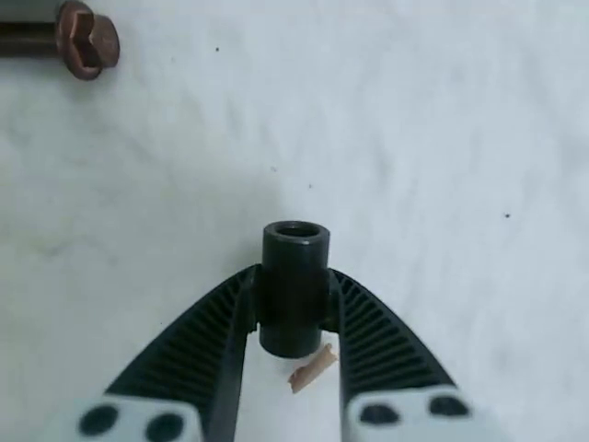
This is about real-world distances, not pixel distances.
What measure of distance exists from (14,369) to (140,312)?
0.052 meters

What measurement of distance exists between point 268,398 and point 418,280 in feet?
0.226

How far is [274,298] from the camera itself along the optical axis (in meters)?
0.116

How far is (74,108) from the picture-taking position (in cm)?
13.4

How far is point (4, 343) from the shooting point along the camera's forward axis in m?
0.148

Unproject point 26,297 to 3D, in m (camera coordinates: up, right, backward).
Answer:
(-0.027, -0.098, -0.145)

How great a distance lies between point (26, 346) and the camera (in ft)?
0.487

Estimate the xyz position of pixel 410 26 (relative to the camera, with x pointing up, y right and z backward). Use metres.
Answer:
(0.061, 0.033, -0.130)

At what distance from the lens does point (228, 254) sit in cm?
14.3

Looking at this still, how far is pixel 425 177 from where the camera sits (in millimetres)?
138

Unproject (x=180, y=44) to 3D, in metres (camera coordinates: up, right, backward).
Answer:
(0.056, -0.039, -0.131)

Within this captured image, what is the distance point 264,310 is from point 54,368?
89 millimetres

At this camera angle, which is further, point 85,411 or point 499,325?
point 499,325

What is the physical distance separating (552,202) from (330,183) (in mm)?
74

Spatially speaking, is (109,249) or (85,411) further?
(109,249)

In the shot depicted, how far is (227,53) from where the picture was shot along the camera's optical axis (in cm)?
13.1

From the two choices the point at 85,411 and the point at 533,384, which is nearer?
the point at 85,411

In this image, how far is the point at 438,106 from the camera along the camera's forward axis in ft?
0.440

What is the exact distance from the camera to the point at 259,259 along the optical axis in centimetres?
14.3
